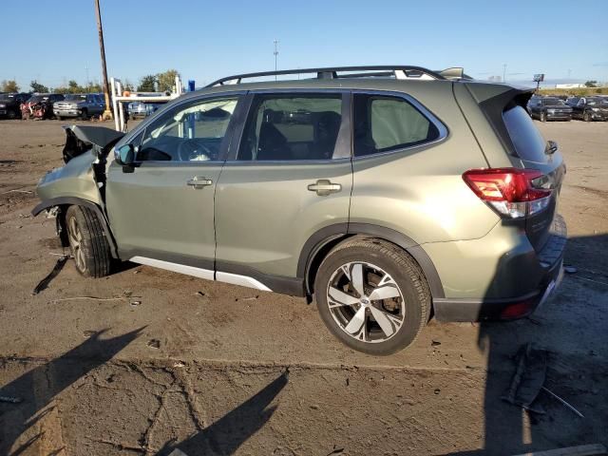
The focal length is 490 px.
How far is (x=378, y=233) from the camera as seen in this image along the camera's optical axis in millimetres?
3008

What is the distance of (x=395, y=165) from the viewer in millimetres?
2941

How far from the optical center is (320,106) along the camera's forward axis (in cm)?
337

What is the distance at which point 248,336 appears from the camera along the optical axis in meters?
3.61

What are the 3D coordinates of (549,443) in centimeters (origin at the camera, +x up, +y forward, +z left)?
(-110, 248, -126)

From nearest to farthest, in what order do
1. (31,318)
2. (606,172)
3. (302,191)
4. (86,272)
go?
(302,191), (31,318), (86,272), (606,172)

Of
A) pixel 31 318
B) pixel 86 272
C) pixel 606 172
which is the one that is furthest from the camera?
pixel 606 172

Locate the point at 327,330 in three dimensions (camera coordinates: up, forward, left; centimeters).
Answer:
(-78, 371, -18)

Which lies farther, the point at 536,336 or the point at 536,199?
the point at 536,336

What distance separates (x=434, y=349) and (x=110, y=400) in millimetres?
2140

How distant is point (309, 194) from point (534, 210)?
1350 mm

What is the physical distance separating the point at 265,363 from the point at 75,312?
71.1 inches

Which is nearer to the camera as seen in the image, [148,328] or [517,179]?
[517,179]

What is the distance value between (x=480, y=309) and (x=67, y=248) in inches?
180

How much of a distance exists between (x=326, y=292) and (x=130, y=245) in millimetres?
1901

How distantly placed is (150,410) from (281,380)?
2.60 ft

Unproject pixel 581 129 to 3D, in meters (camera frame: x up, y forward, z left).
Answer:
(5.09, 25.16, -14.38)

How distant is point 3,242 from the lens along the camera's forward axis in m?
5.80

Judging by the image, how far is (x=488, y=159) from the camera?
2.75m

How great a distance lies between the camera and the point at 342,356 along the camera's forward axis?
3.32 m

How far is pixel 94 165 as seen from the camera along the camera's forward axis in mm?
4234

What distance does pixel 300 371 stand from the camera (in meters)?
3.14
